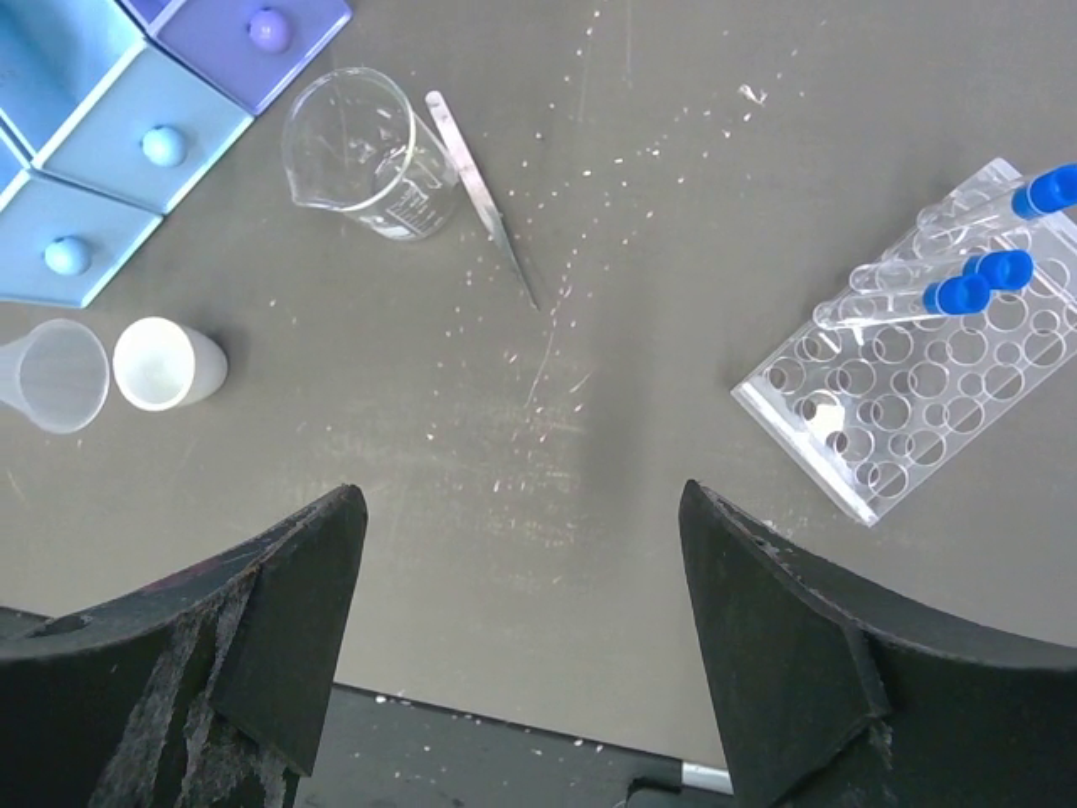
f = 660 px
Input: From this view, does the small white cup at column 170, row 366 appear narrower than 3cm? Return a boolean.
Output: false
Input: The blue drawer box at column 69, row 236 is the goal: which vertical direction on screen gets the small white cup at column 170, row 366 there?
Output: up
